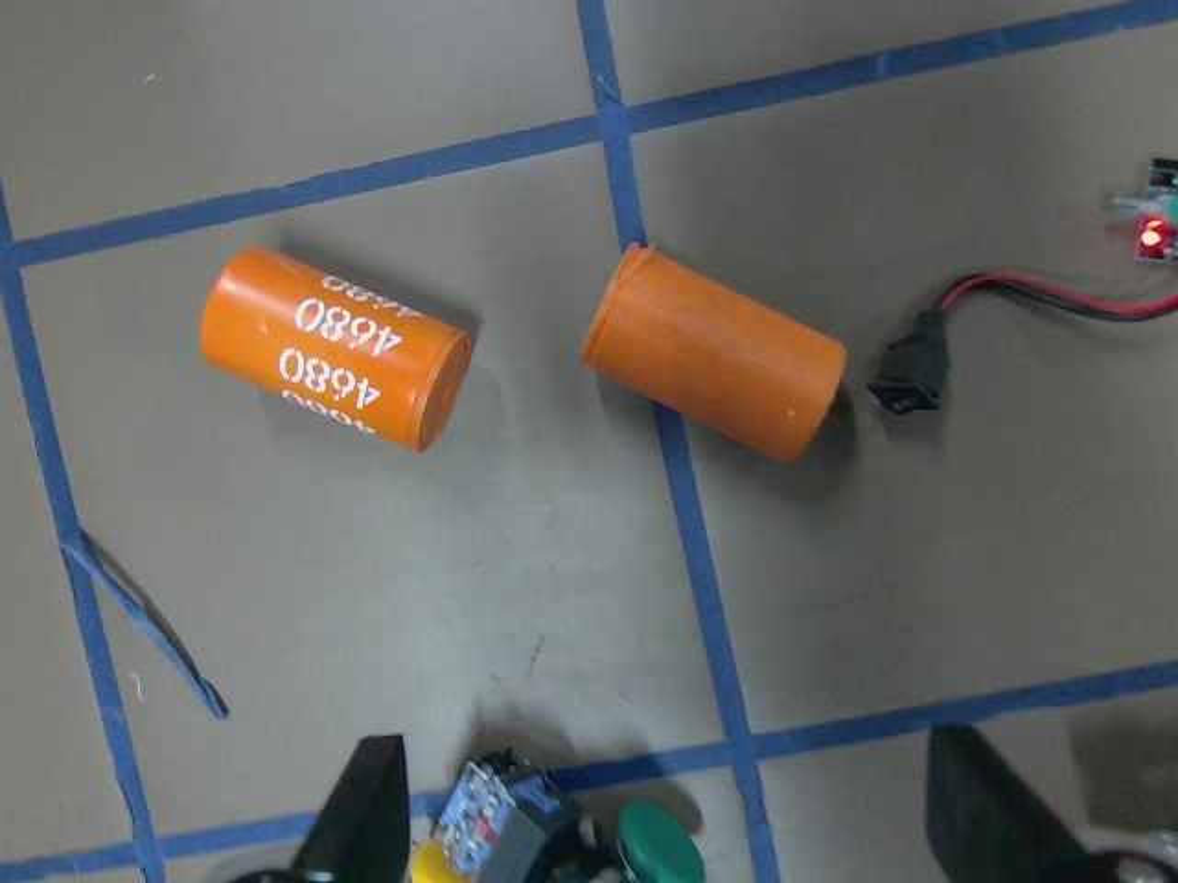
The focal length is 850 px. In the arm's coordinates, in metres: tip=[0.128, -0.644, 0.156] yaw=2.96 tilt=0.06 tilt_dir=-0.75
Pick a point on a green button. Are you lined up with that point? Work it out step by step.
Green button: at (659, 854)
Spot straight below the gripper: (650, 563)
Gap right in the picture ≈ 0.002 m
Gap up in the picture ≈ -0.101 m
Picture right, in the arm's axes = (cos(yaw), sin(yaw)) = (cos(2.96), sin(2.96)) = (-0.984, 0.181)
Picture up, in the arm's axes = (-sin(yaw), cos(yaw)) = (-0.181, -0.984)
Move = gap right × picture right + gap up × picture up = 0.002 × (-0.984, 0.181) + (-0.101) × (-0.181, -0.984) = (0.016, 0.100) m
Goal = tip + move = (0.128, -0.644) + (0.016, 0.100) = (0.144, -0.544) m
Distance to move = √(0.016² + 0.100²) = 0.101 m
Lined up (within 0.02 m)? 0.101 ≥ 0.02, so no
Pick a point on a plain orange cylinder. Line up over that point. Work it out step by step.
Plain orange cylinder: at (705, 350)
Spot straight below the gripper: (650, 563)
Gap right in the picture ≈ 0.018 m
Gap up in the picture ≈ 0.079 m
Picture right, in the arm's axes = (cos(yaw), sin(yaw)) = (cos(2.96), sin(2.96)) = (-0.984, 0.181)
Picture up, in the arm's axes = (-sin(yaw), cos(yaw)) = (-0.181, -0.984)
Move = gap right × picture right + gap up × picture up = 0.018 × (-0.984, 0.181) + 0.079 × (-0.181, -0.984) = (-0.032, -0.074) m
Goal = tip + move = (0.128, -0.644) + (-0.032, -0.074) = (0.096, -0.718) m
Distance to move = √((-0.032)² + (-0.074)²) = 0.081 m
Lined up before moving (within 0.02 m)? 0.081 ≥ 0.02, so no
